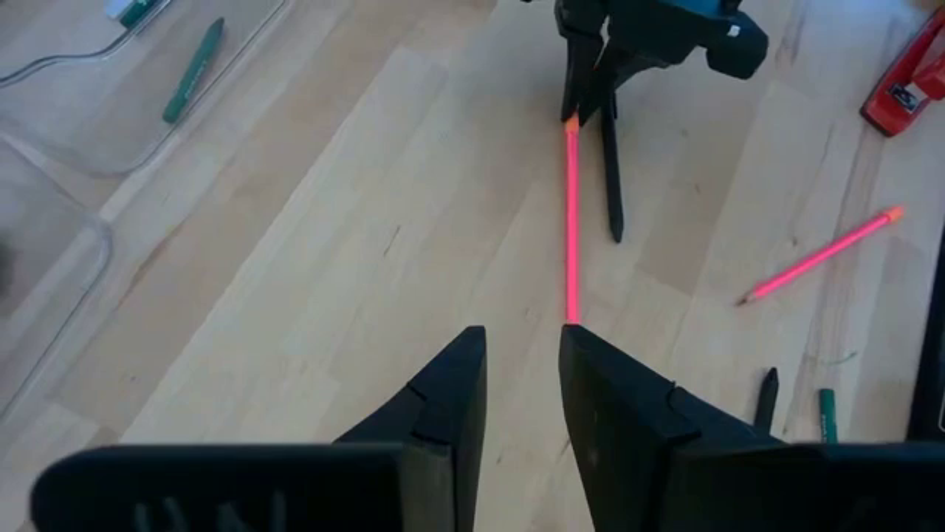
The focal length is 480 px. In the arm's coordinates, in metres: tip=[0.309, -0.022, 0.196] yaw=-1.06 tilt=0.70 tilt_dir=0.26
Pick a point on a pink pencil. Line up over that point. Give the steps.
Pink pencil: at (891, 215)
Where the gripper would land: (429, 403)
Error right in the picture ≈ 0.376 m
Error up in the picture ≈ 0.151 m
Picture right, in the arm's axes = (cos(yaw), sin(yaw)) = (cos(-1.06), sin(-1.06)) = (0.489, -0.872)
Picture up, in the arm's axes = (-sin(yaw), cos(yaw)) = (0.872, 0.489)
Move = error right × picture right + error up × picture up = 0.376 × (0.489, -0.872) + 0.151 × (0.872, 0.489) = (0.316, -0.254) m
Goal = tip + move = (0.309, -0.022) + (0.316, -0.254) = (0.625, -0.276) m
Length of the move = √(0.316² + (-0.254)²) = 0.405 m
Already lined up (within 0.02 m)? 0.405 ≥ 0.02, so no
